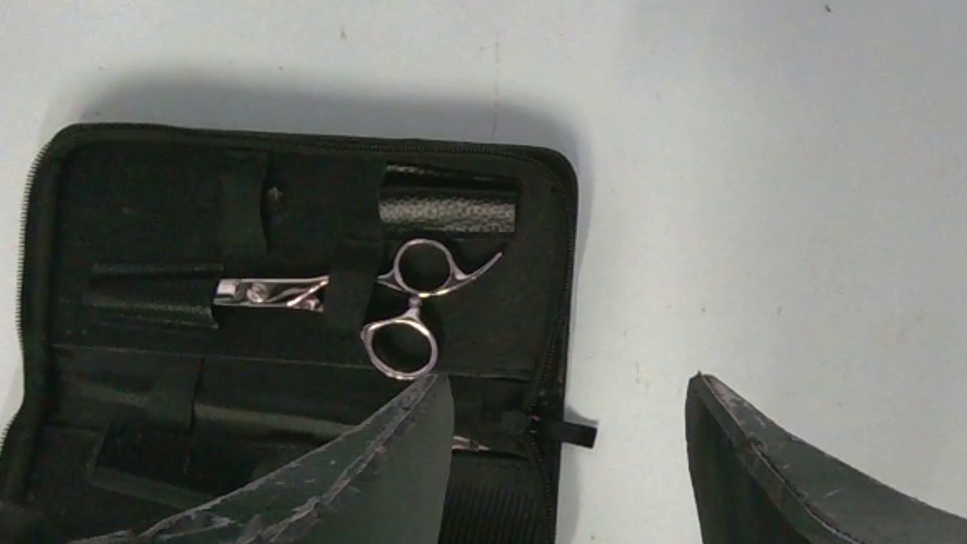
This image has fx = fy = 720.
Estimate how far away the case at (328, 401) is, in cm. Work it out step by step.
Real size ≈ 23.2 cm
Endpoints: (24, 363), (593, 435)
Apparent size = √((593 − 24)² + (435 − 363)²) = 574 px
Depth = focal length × real size ÷ apparent size = 720 × 23.2 ÷ 574 = 29.1 cm
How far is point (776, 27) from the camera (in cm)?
29.4
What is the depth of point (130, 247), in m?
0.29
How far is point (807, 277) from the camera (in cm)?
29.0
